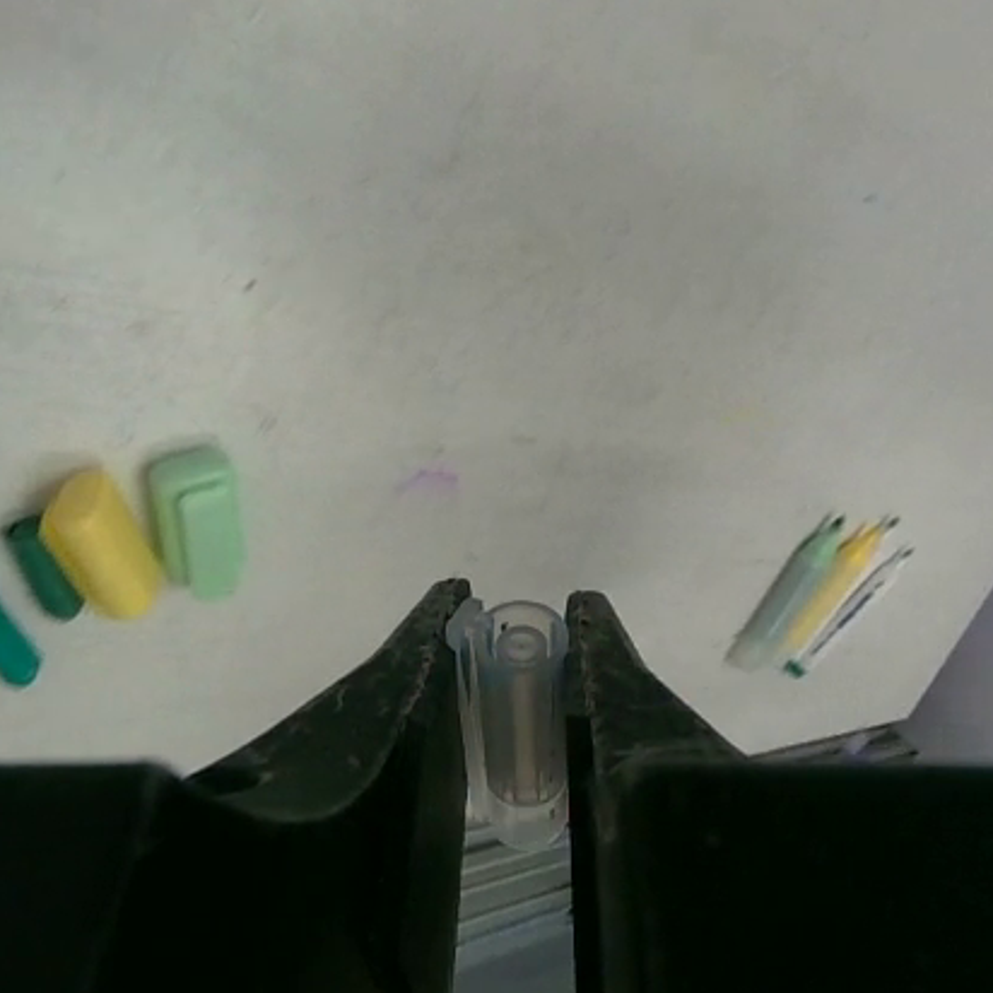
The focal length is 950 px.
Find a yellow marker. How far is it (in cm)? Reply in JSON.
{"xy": [90, 531], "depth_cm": 24.6}
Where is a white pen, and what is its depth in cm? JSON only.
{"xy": [883, 577], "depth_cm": 61.3}
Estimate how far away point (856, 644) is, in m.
0.653
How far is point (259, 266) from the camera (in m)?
0.258
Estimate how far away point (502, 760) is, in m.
0.129
